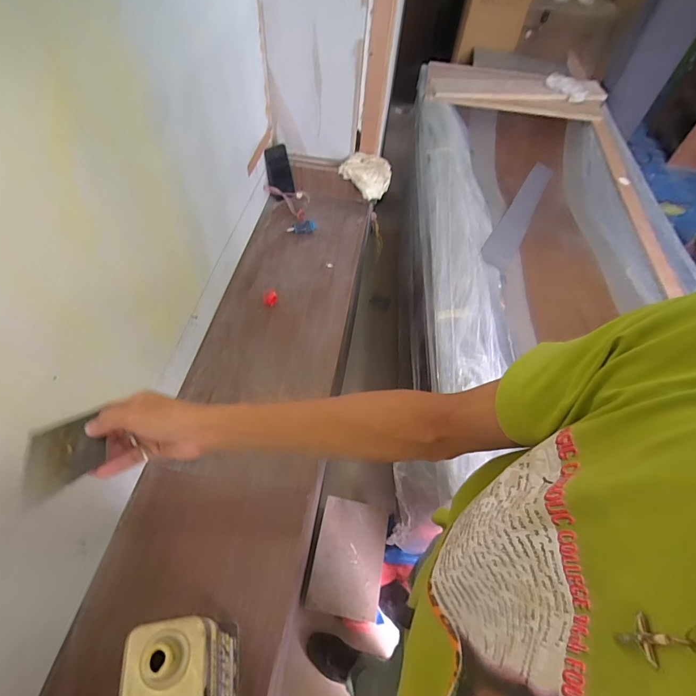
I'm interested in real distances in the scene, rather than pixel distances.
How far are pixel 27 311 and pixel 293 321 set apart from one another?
538 millimetres

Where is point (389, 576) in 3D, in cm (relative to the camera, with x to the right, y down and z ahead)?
(12.2, 68.1, 114.4)

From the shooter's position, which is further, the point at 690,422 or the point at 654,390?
the point at 654,390

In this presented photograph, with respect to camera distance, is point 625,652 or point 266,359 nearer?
point 625,652

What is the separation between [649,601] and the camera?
17.7 centimetres

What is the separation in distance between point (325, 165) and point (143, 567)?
1181 mm

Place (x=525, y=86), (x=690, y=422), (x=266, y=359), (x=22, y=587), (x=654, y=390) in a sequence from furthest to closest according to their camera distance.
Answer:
1. (x=525, y=86)
2. (x=266, y=359)
3. (x=22, y=587)
4. (x=654, y=390)
5. (x=690, y=422)

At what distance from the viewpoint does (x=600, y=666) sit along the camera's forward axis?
18.5 cm

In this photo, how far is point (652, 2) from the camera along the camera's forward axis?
1.936 meters

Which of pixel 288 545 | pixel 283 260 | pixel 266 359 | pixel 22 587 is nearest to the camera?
pixel 22 587

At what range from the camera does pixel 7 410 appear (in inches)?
23.28

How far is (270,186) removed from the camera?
4.113ft

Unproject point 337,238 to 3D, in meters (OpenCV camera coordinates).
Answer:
(-0.034, -0.327, 1.171)

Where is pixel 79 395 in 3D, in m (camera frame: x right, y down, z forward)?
(-0.482, 0.085, 0.680)

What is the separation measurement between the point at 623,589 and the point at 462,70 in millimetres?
2212

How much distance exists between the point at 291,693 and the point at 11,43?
1.556m

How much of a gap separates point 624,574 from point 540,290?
1328 mm

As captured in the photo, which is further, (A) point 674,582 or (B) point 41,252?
(B) point 41,252

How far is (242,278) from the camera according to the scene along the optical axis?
3.441ft

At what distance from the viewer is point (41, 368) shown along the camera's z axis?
2.107 feet

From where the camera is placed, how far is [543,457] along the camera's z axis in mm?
274

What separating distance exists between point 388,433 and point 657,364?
240mm

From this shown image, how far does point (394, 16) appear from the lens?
37.85 inches
